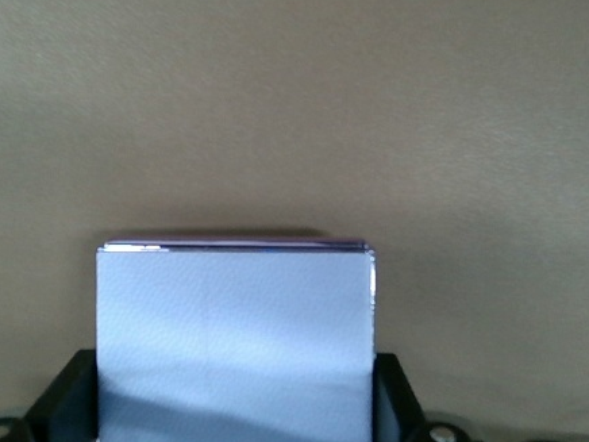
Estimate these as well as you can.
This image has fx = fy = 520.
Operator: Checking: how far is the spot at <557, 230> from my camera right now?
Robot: 171 mm.
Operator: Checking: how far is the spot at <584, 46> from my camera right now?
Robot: 163 mm.
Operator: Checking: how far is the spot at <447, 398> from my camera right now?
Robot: 174 mm.
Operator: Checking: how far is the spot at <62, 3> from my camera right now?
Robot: 143 mm.
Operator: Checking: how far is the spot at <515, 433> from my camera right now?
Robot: 179 mm.
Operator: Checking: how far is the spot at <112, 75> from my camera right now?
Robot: 147 mm.
